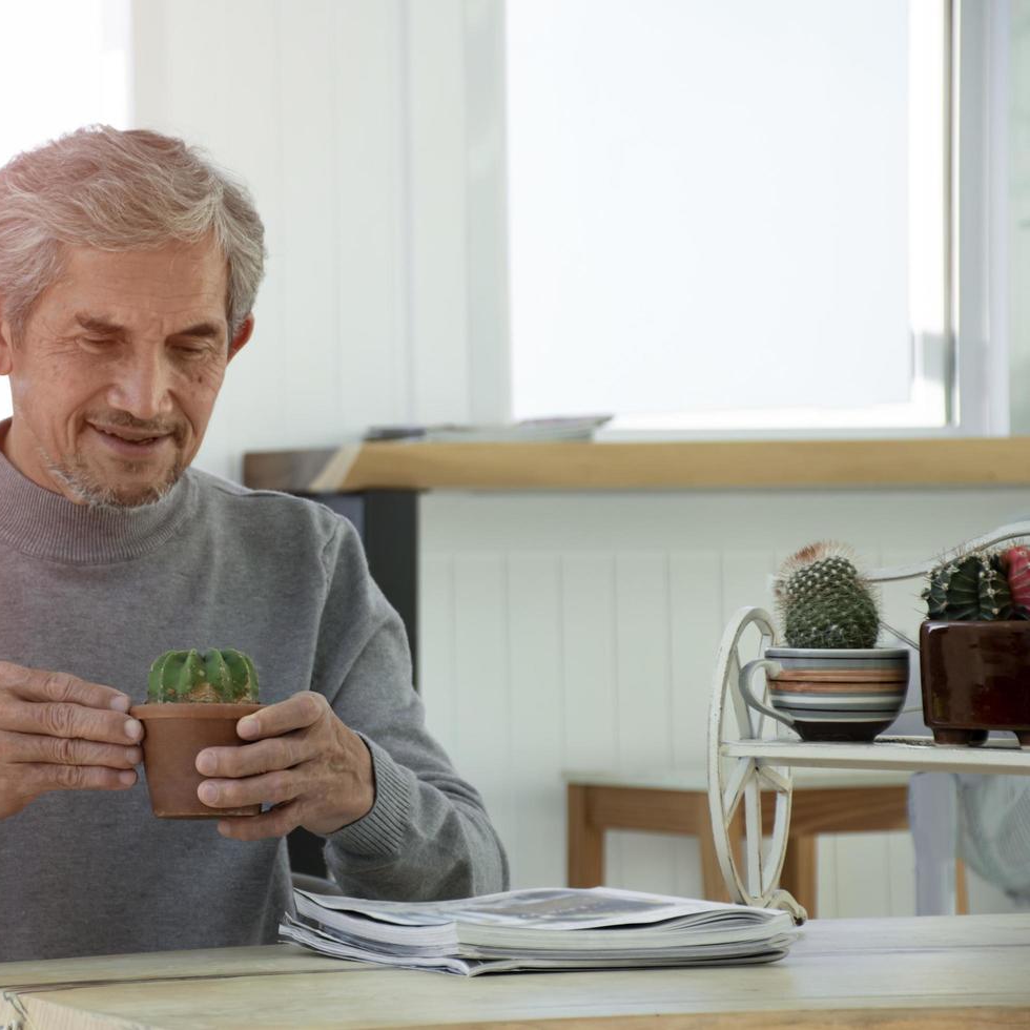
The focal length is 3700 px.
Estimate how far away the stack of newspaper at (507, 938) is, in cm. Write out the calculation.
Opposite edges: (278, 932), (798, 932)
Physical size ≈ 28.2 cm
Size in the image = 798 − 278 = 520 px
Depth = focal length × physical size ÷ size in the image = 3700 × 28.2 ÷ 520 = 200.7 cm
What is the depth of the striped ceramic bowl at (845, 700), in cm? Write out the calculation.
Opposite edges: (768, 698), (906, 699)
Physical size ≈ 8.0 cm
Size in the image = √((906 − 768)² + (699 − 698)²) = 138 px
Depth = focal length × physical size ÷ size in the image = 3700 × 8.0 ÷ 138 = 214.5 cm
